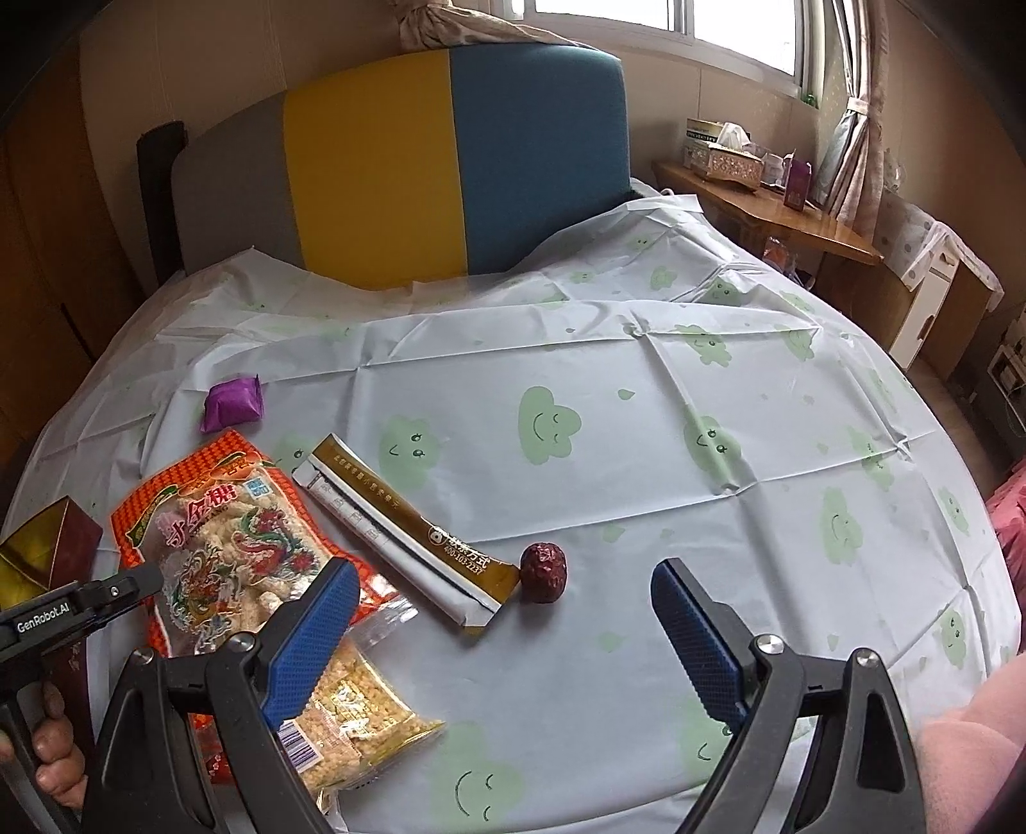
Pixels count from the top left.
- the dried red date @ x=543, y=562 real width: 24 millimetres
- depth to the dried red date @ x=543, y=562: 197 millimetres
